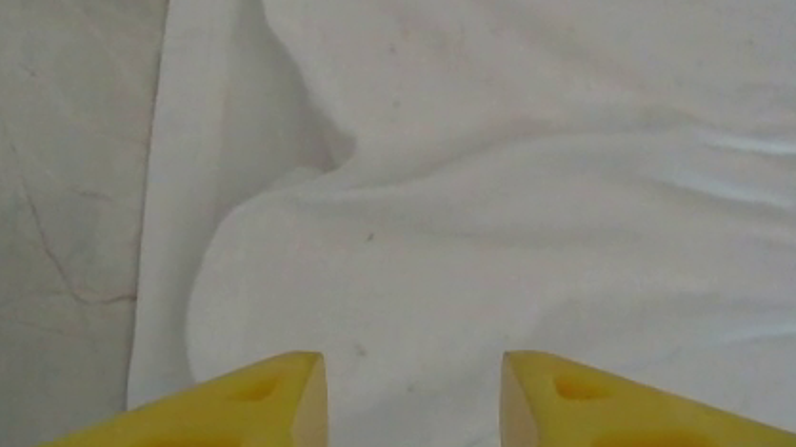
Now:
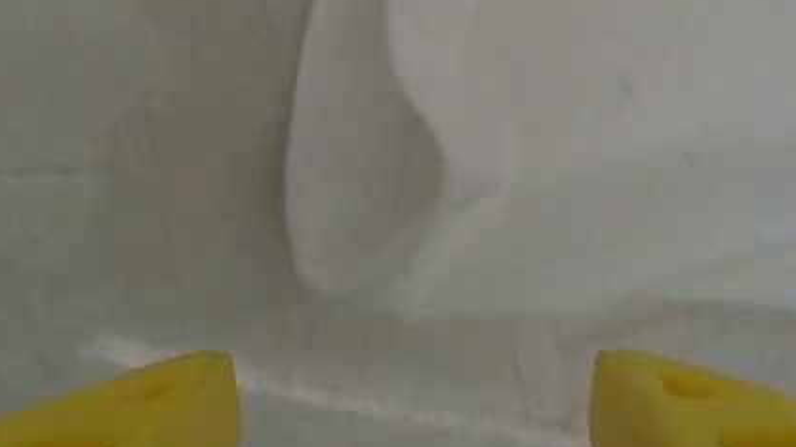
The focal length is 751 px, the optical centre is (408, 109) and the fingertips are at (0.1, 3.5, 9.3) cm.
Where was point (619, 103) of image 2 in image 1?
[358, 362]
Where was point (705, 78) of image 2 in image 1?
[411, 333]
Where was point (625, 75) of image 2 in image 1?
[358, 343]
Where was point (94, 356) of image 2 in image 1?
out of view
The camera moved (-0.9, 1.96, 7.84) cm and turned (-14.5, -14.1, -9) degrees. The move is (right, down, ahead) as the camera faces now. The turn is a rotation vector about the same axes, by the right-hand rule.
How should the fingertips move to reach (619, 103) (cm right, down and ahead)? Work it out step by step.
In image 1: (358, 362)
Lens distortion: small
With the camera's turn undone = (358, 362) rotated by (14.5, 14.1, 9) degrees = (519, 168)
Disparity in x = 519 - 619 = -100 px
Pixels from centre = 519 - 408 = 111 px
Depth = (focal length · move right - pixels from centre · move ahead) / disparity = (751 · (-0.9) - 111 · 7.84) / (-100) = (-675.9 - 870.24) / (-100) = -1546.14 / (-100) = 15.5 cm
Right of the camera = (x - centre x) · depth / focal length = (619 - 408) · 15.5 / 751 = 4.4 cm
Down from the camera = (y - centre y) · depth / focal length = (103 - 109) · 15.5 / 751 = -0.1 cm
From the fingertips = (right, down, depth) - fingertips = (4.4, -0.1, 15.5) - (0.1, 3.5, 9.3) = (4.3, -3.6, 6.2) cm
Would closing now pinch that exact spot? no
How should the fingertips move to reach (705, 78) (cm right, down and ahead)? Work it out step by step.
In image 1: (411, 333)
Lens distortion: small
With the camera's turn undone = (411, 333) rotated by (14.5, 14.1, 9) degrees = (576, 152)
Disparity in x = 576 - 705 = -129 px
Pixels from centre = 576 - 408 = 168 px
Depth = (focal length · move right - pixels from centre · move ahead) / disparity = (751 · (-0.9) - 168 · 7.84) / (-129) = (-675.9 - 1317.12) / (-129) = -1993.02 / (-129) = 15.4 cm
Right of the camera = (x - centre x) · depth / focal length = (705 - 408) · 15.4 / 751 = 6.1 cm
Down from the camera = (y - centre y) · depth / focal length = (78 - 109) · 15.4 / 751 = -0.6 cm
From the fingertips = (right, down, depth) - fingertips = (6.1, -0.6, 15.4) - (0.1, 3.5, 9.3) = (6.0, -4.1, 6.1) cm
Would closing now pinch that exact spot? no
